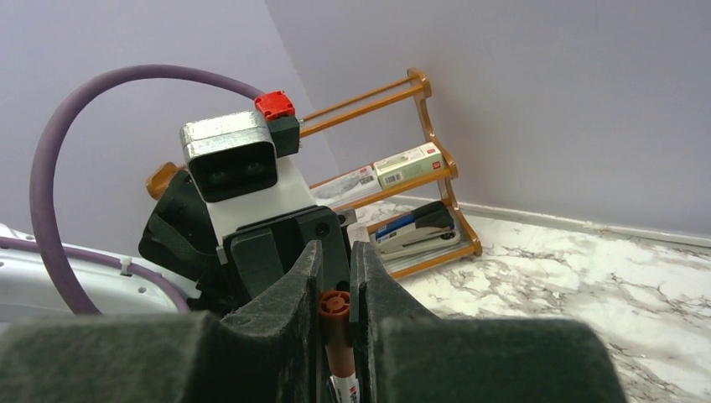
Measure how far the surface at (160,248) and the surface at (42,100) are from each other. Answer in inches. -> about 21.4 in
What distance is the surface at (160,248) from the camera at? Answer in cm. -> about 25.2 cm
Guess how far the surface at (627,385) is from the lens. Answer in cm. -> about 38.7 cm
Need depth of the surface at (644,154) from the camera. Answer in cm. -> about 49.5 cm
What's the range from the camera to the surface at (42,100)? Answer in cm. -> about 58.6 cm
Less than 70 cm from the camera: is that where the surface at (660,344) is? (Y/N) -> Y
